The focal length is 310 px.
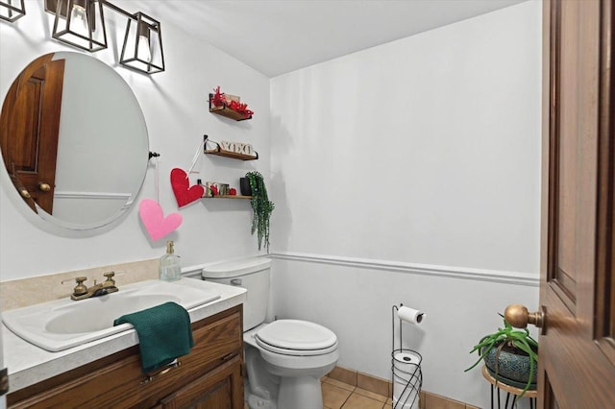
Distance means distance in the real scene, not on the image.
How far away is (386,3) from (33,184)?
5.98 feet

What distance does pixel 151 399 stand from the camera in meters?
1.06

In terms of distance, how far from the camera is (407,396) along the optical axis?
5.81 ft

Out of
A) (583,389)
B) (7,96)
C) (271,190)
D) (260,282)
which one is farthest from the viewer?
(271,190)

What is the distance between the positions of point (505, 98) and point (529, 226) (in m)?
0.68

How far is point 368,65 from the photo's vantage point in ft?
6.79

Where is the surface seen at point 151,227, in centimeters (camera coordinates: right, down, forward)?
(-81, 12, 162)

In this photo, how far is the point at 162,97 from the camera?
5.65 ft

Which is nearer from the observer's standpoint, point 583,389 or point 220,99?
point 583,389

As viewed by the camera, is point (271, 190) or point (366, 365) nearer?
point (366, 365)

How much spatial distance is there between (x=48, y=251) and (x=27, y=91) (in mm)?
633

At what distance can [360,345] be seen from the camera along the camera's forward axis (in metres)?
2.09

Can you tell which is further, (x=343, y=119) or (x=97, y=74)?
(x=343, y=119)

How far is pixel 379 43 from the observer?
6.59ft

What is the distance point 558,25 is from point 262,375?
6.94 ft

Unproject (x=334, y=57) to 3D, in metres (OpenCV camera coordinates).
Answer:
(0.19, -1.03, 2.18)

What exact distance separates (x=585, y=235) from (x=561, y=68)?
31 cm

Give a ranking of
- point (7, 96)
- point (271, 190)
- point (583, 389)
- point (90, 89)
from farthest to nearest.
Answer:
point (271, 190) → point (90, 89) → point (7, 96) → point (583, 389)

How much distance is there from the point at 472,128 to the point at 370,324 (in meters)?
1.35

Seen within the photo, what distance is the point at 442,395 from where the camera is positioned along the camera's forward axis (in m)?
1.83

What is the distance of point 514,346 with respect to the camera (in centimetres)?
144

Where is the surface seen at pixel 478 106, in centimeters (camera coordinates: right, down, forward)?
(95, -55, 173)

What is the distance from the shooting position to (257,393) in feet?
6.35
